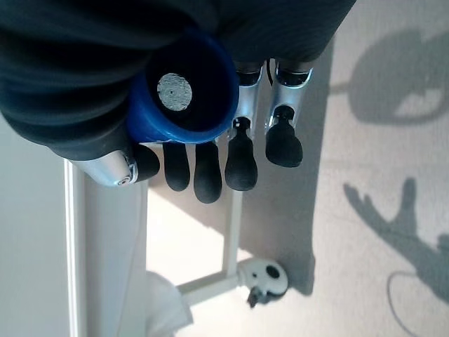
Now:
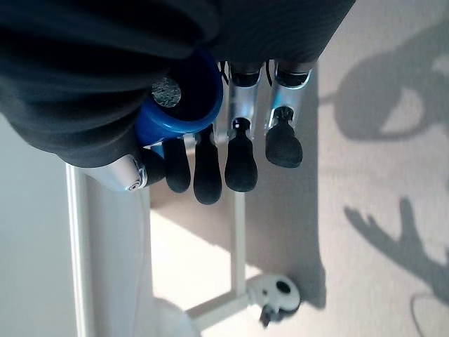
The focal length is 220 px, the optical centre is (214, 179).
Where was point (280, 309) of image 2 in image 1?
[268, 292]
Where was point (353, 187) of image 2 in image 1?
[353, 181]
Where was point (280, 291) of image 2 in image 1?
[270, 276]
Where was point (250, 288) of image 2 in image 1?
[240, 270]
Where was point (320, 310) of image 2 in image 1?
[307, 296]
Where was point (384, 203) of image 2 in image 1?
[382, 199]
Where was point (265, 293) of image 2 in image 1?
[255, 276]
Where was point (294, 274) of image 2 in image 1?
[284, 260]
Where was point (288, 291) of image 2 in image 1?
[277, 276]
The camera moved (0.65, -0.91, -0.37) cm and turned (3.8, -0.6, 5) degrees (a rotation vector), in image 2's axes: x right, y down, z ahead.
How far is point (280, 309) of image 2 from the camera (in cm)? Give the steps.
Match in image 1: (268, 292)
Lens distortion: small
Corrected for the turn = (268, 292) rotated by (-3.8, 0.6, -5) degrees = (283, 306)
Parallax in x = 283 - 280 = 3 px, too small to triangulate
Depth by eye ≈ 56.3 cm
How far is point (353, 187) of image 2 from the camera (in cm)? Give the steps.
Match in image 1: (353, 181)
Lens distortion: small
Corrected for the turn = (353, 181) rotated by (-3.8, 0.6, -5) degrees = (357, 183)
Parallax in x = 357 - 353 = 4 px, too small to triangulate
Depth by eye ≈ 48.0 cm
